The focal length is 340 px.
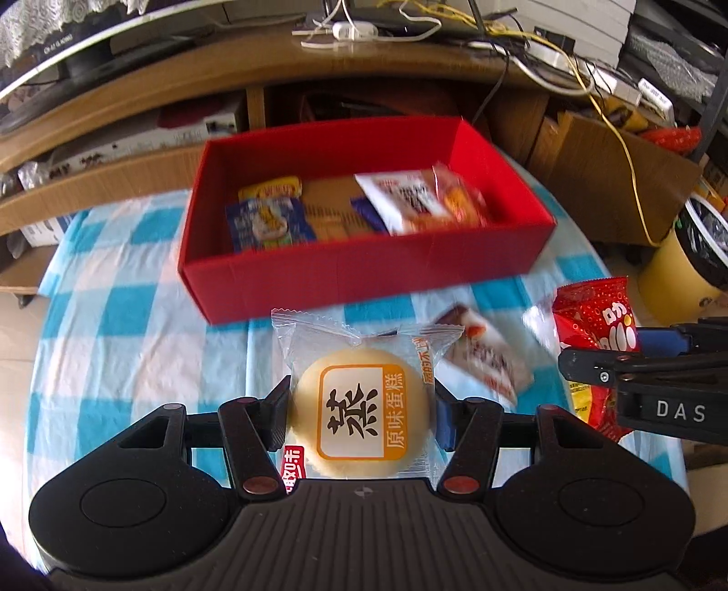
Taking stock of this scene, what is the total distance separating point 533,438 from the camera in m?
0.083

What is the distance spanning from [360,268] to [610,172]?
472 mm

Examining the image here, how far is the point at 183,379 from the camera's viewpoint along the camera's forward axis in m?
0.220

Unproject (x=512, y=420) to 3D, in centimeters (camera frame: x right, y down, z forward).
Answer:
(4.4, 3.4, 9.0)

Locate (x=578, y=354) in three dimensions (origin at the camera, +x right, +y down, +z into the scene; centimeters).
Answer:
(10.8, 2.5, 14.5)

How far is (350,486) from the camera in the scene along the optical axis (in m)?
0.060

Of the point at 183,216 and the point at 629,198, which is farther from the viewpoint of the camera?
the point at 629,198

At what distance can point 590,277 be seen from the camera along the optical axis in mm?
296

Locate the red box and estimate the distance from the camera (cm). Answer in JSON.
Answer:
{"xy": [364, 277], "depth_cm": 24.2}

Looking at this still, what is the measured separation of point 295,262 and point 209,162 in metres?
0.166

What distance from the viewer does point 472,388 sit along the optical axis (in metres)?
0.226

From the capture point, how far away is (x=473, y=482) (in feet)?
0.198

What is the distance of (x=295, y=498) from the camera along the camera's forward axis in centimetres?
5.6

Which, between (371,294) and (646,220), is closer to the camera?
(371,294)

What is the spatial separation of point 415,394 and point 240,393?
0.482 feet

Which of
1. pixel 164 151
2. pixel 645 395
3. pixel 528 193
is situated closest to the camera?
pixel 645 395

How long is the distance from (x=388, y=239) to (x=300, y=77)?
22.8cm

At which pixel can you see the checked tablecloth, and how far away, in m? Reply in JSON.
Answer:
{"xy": [137, 318], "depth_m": 0.244}

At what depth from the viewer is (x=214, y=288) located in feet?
0.697

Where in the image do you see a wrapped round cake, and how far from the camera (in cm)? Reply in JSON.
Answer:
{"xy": [359, 408], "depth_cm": 11.4}
